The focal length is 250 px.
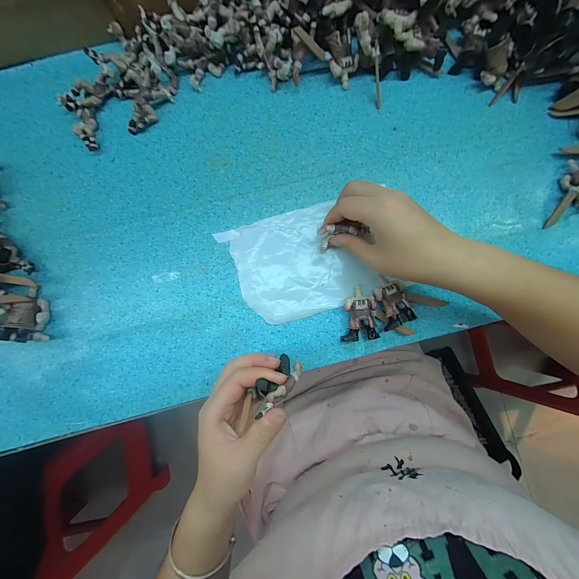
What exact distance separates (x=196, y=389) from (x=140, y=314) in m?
0.10

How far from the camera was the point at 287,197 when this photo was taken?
0.29 meters

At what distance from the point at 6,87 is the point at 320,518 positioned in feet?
1.80

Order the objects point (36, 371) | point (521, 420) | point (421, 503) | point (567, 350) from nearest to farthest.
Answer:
point (421, 503) → point (567, 350) → point (36, 371) → point (521, 420)

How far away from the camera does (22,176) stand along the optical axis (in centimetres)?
28.0

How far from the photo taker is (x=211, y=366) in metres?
0.28

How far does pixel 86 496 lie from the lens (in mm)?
938

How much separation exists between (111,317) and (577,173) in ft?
1.76

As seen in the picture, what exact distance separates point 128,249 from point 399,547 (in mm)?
359

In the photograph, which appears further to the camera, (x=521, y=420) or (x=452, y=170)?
(x=521, y=420)

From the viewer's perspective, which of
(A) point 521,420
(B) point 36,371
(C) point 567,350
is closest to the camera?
(C) point 567,350

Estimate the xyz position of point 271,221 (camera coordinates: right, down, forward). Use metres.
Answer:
(-0.020, -0.077, 0.287)

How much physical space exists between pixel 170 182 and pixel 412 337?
1.072 feet

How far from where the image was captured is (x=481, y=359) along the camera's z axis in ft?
2.87

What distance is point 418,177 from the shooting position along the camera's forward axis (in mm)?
291

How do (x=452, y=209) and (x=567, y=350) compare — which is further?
(x=452, y=209)

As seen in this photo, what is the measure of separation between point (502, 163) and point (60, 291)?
0.52 m

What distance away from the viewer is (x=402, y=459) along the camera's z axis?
263 mm

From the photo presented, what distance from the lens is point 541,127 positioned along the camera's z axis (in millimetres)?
289

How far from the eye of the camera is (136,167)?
28.6 cm

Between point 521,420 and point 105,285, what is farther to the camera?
point 521,420

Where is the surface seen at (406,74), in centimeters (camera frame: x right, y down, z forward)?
(13.3, -24.4, 28.6)

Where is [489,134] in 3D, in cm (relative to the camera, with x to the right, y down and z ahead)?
(23.0, -17.9, 29.0)
